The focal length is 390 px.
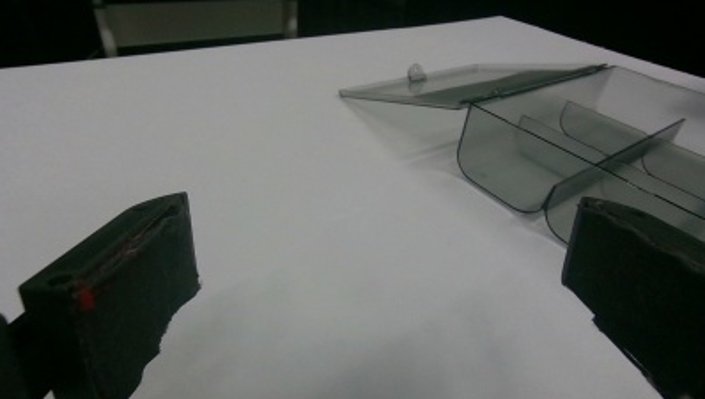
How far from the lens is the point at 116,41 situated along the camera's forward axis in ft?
4.79

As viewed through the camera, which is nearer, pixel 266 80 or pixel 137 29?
pixel 266 80

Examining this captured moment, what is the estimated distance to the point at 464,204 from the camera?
0.710 ft

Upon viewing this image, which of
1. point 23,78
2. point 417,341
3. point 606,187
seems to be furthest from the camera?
point 23,78

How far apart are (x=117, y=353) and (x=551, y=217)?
20.1cm

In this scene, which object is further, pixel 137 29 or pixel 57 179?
pixel 137 29

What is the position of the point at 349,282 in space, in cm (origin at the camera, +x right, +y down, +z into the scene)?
(-0.1, 3.6, 16.5)

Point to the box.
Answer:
[580, 151]

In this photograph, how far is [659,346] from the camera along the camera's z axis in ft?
0.23

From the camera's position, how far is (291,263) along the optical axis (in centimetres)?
17.1

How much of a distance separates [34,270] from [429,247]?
6.72 inches

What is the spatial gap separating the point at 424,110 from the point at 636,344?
10.18 inches

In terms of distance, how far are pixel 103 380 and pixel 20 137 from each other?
0.804 ft

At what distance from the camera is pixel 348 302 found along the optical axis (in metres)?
0.16

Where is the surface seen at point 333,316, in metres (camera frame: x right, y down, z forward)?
(-0.007, 0.046, 0.151)

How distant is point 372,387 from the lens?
0.428ft

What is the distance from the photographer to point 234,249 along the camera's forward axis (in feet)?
0.57

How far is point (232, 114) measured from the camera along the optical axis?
27.7 centimetres
